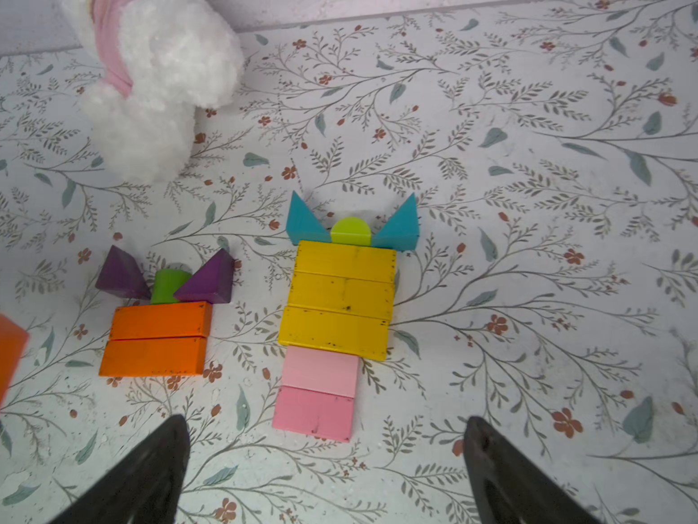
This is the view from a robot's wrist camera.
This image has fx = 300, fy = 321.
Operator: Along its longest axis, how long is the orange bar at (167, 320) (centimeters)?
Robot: Best guess, 9.3 cm.
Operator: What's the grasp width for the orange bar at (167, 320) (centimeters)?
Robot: Close to 2.9 cm.
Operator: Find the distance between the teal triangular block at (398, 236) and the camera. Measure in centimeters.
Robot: It's roughly 26.1 cm from the lens.
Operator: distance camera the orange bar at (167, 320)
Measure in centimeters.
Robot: Roughly 27.3 cm.
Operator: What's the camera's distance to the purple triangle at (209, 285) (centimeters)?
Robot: Roughly 26.4 cm.
